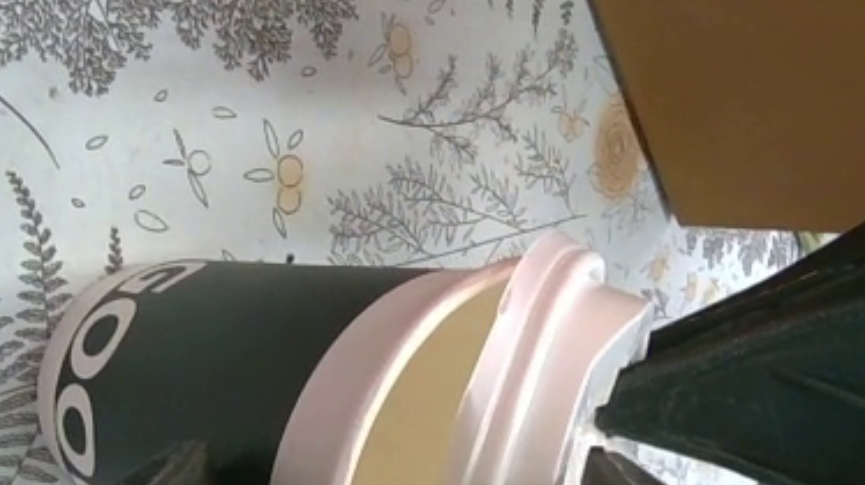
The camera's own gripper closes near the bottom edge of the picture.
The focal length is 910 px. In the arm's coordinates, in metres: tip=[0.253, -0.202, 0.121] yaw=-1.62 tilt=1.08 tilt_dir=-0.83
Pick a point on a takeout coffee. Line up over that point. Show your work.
Takeout coffee: at (206, 384)
Going straight down, the gripper lands at: (399, 466)
Gap right in the image: about -0.008 m
Gap up in the image: about 0.011 m
Image right, in the arm's axes = (cos(yaw), sin(yaw)) = (cos(-1.62), sin(-1.62)) = (-0.049, -0.999)
Image up, in the arm's axes = (-sin(yaw), cos(yaw)) = (0.999, -0.049)
Move = gap right * image right + gap up * image up = -0.008 * (-0.049, -0.999) + 0.011 * (0.999, -0.049) = (0.011, 0.007) m
Goal = tip + move = (0.253, -0.202) + (0.011, 0.007) = (0.264, -0.195) m
Distance to move = sqrt(0.011^2 + 0.007^2) = 0.013 m
Lined up before the move (within 0.02 m)? 0.013 < 0.02, so yes
